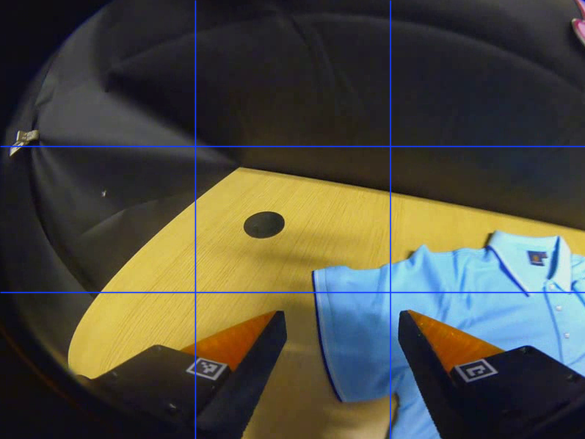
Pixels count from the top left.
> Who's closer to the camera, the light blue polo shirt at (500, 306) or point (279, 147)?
the light blue polo shirt at (500, 306)
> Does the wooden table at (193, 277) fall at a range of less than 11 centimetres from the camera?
no
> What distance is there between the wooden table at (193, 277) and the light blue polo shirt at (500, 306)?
32.5 centimetres
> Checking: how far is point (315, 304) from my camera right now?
20.4 centimetres
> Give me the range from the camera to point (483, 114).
15.3 centimetres
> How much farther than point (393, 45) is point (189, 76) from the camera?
9.5 centimetres
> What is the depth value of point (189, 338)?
17.5 centimetres
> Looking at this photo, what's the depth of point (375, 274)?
22.2 centimetres
